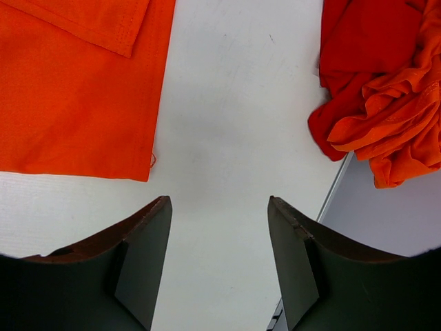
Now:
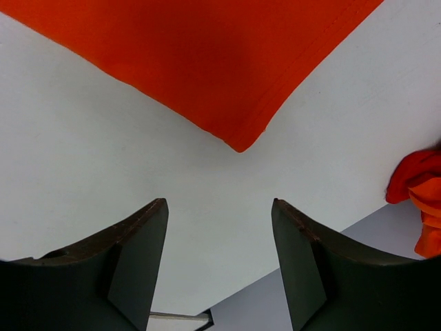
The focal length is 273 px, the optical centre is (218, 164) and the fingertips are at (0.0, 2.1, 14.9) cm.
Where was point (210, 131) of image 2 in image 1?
[118, 177]
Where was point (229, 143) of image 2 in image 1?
[134, 178]
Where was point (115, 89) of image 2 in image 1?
[41, 181]
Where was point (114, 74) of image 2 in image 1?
[30, 171]
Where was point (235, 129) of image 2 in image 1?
[131, 167]
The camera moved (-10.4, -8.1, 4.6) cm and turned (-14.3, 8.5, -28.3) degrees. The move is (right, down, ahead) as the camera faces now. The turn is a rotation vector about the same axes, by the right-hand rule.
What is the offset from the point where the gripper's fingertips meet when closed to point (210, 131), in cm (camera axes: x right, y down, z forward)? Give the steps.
Match in image 1: (118, 177)
Lens distortion: small
Corrected for the turn = (118, 177) rotated by (14.3, -8.5, 28.3) degrees = (89, 43)
Disparity in x = 89 - 210 = -121 px
Pixels from centre = 89 - 218 = -129 px
Depth = (focal length * move right - pixels from centre * move ahead) / disparity = (273 * (-10.4) - (-129) * 4.6) / (-121) = (-2839.2 - (-593.4)) / (-121) = -2245.8 / (-121) = 18.6 cm
Right of the camera = (x - centre x) * depth / focal length = (210 - 218) * 18.6 / 273 = -0.5 cm
Down from the camera = (y - centre y) * depth / focal length = (131 - 164) * 18.6 / 273 = -2.2 cm
Offset = (right, down, depth) - fingertips = (-0.5, -2.2, 18.6) - (0.0, 2.1, 14.9) = (-0.5, -4.3, 3.7) cm
Would closing now pinch that exact spot? no
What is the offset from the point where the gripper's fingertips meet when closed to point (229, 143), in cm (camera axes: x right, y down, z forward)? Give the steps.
Match in image 1: (134, 178)
Lens distortion: small
Corrected for the turn = (134, 178) rotated by (14.3, -8.5, 28.3) degrees = (106, 54)
Disparity in x = 106 - 229 = -123 px
Pixels from centre = 106 - 218 = -112 px
Depth = (focal length * move right - pixels from centre * move ahead) / disparity = (273 * (-10.4) - (-112) * 4.6) / (-123) = (-2839.2 - (-515.2)) / (-123) = -2324 / (-123) = 18.9 cm
Right of the camera = (x - centre x) * depth / focal length = (229 - 218) * 18.9 / 273 = 0.8 cm
Down from the camera = (y - centre y) * depth / focal length = (143 - 164) * 18.9 / 273 = -1.5 cm
Offset = (right, down, depth) - fingertips = (0.8, -1.5, 18.9) - (0.0, 2.1, 14.9) = (0.8, -3.6, 4.0) cm
Would closing now pinch that exact spot? no
